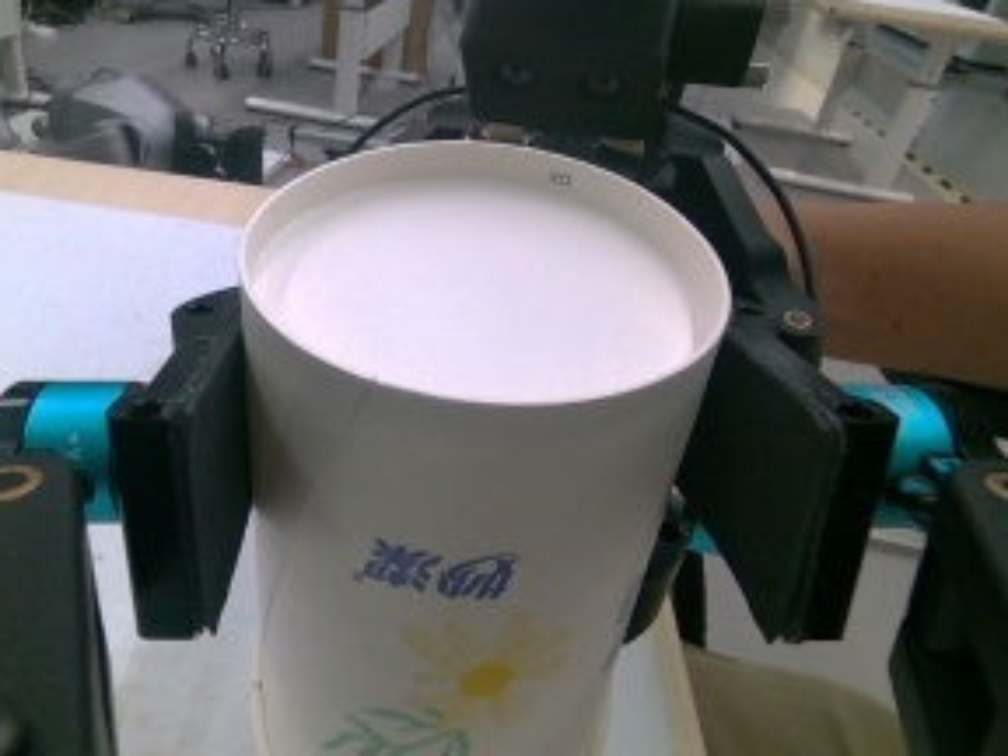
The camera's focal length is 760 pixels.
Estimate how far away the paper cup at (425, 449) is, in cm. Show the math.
Physical size ≈ 4.7 cm
Endpoints: (257, 449), (680, 449)
Apparent size = 680 - 257 = 423 px
Depth = focal length × physical size / apparent size = 760 × 4.7 / 423 = 8.4 cm
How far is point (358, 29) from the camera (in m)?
2.52
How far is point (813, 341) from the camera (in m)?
0.15
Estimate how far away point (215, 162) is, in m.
1.91
